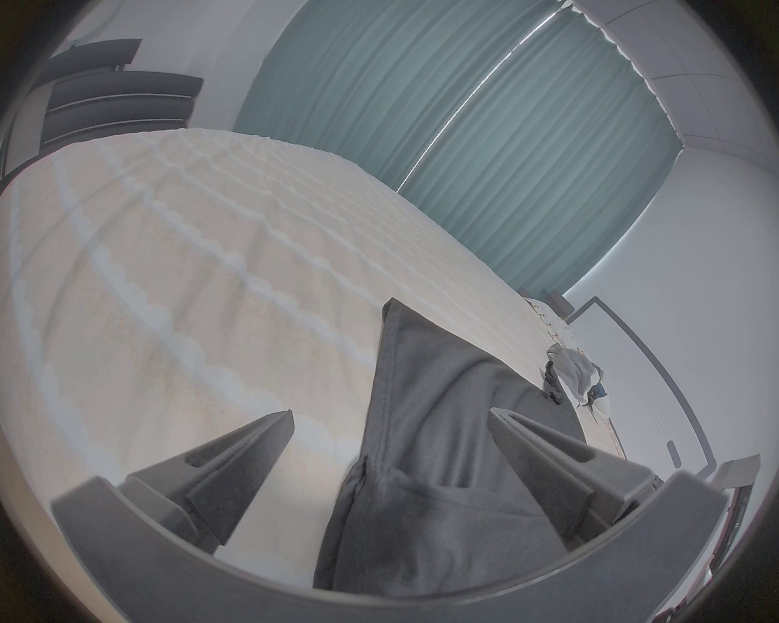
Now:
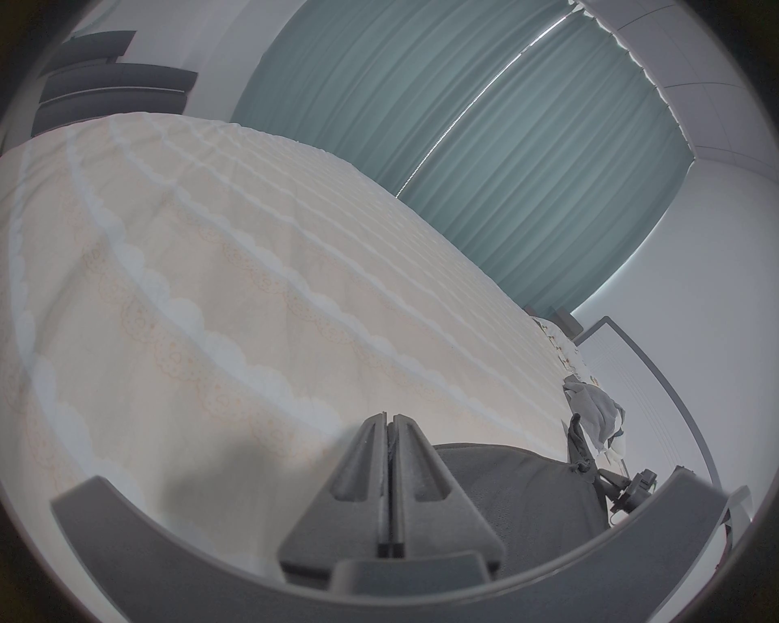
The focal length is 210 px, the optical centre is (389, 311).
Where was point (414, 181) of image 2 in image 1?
[413, 176]
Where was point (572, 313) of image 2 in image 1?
[564, 295]
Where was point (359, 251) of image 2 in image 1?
[385, 238]
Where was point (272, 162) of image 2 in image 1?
[310, 172]
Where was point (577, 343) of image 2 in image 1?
[568, 322]
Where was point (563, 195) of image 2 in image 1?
[552, 185]
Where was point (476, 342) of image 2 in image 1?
[465, 299]
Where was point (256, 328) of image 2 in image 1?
[352, 271]
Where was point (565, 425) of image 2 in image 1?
[542, 370]
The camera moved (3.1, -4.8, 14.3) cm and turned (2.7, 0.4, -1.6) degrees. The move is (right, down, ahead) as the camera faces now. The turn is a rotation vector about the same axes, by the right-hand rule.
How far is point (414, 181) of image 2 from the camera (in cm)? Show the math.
Match in image 1: (413, 176)
Lens distortion: too large to triangulate
Depth ≈ 130.3 cm
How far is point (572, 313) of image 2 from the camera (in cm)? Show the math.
Match in image 1: (564, 295)
Lens distortion: too large to triangulate
Depth ≈ 150.8 cm
